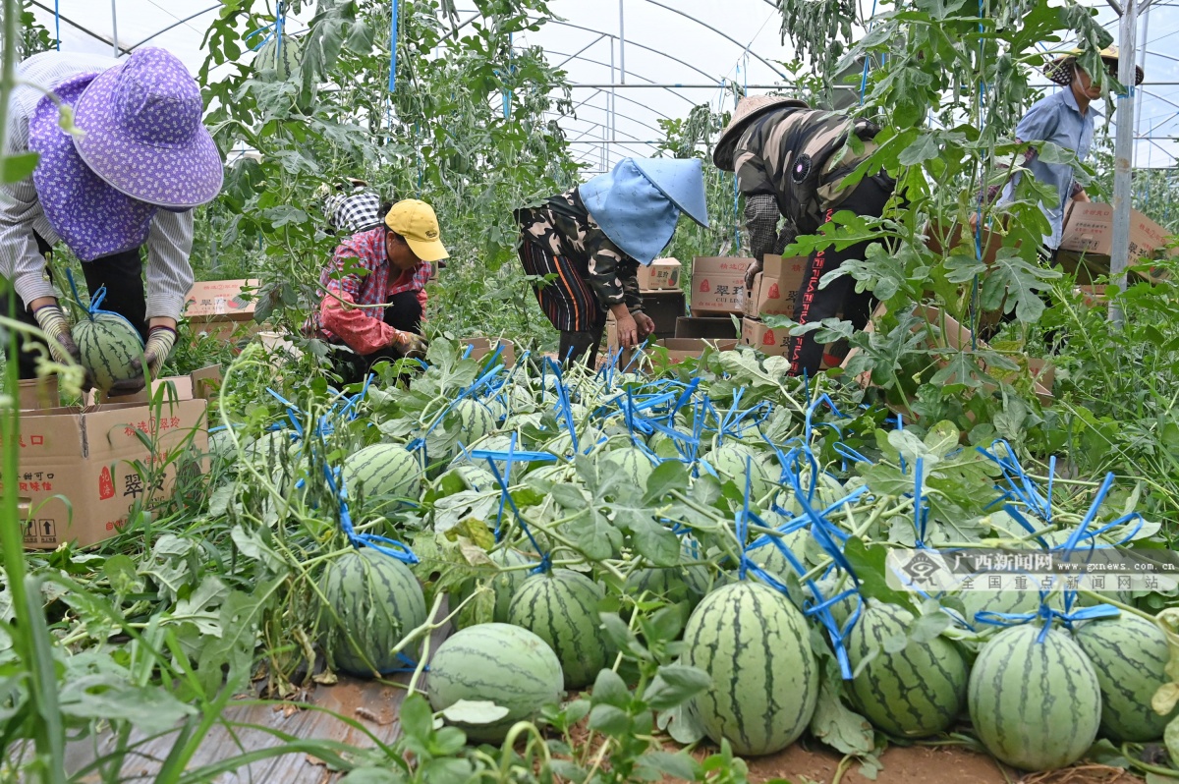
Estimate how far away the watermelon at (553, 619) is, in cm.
141.0
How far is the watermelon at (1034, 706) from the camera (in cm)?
122.9
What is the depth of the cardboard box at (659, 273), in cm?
732.0
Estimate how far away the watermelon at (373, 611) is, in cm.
146.4
